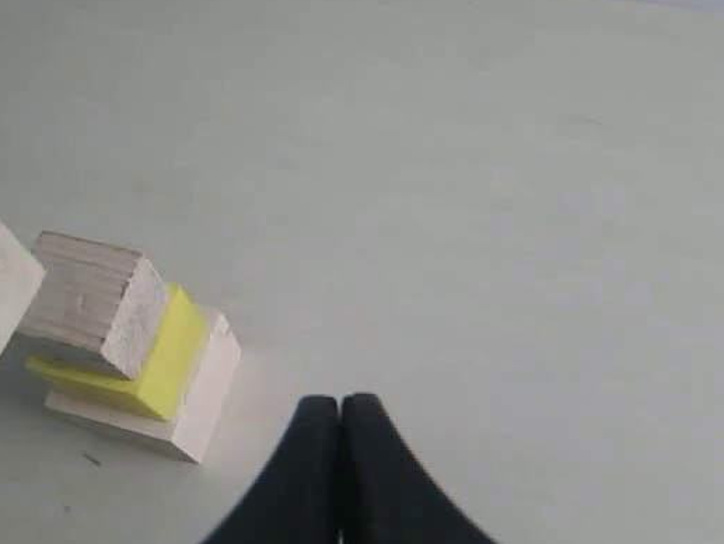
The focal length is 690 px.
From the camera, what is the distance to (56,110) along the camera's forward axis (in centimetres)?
57.2

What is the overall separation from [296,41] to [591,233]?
0.299m

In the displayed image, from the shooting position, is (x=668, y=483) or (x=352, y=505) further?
(x=668, y=483)

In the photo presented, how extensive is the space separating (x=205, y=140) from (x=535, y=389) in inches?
12.55

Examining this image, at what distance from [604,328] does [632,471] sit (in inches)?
3.75

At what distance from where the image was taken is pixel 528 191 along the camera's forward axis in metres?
0.538

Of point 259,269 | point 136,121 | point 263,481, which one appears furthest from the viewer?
point 136,121

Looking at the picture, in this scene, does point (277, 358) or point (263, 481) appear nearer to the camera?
point (263, 481)

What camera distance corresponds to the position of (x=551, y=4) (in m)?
0.621

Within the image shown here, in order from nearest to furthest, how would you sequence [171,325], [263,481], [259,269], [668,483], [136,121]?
[263,481], [171,325], [668,483], [259,269], [136,121]

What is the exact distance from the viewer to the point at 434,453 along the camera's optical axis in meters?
0.455

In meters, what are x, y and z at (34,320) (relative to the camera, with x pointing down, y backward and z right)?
(0.021, -0.297, -0.143)

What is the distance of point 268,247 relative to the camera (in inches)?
20.37

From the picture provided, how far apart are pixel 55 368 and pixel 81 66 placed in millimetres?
352

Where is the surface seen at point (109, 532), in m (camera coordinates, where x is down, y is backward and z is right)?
(0.163, -0.435, -0.159)

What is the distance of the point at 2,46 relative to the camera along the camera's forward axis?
60.1 centimetres

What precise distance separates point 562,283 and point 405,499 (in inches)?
17.48

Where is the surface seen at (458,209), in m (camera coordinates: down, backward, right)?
(-0.048, -0.531, 0.074)

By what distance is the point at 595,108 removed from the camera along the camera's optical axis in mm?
571

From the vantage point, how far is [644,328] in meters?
0.491

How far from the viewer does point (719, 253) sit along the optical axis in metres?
0.515

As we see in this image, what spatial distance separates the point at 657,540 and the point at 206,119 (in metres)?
0.443

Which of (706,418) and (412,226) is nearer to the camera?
(706,418)
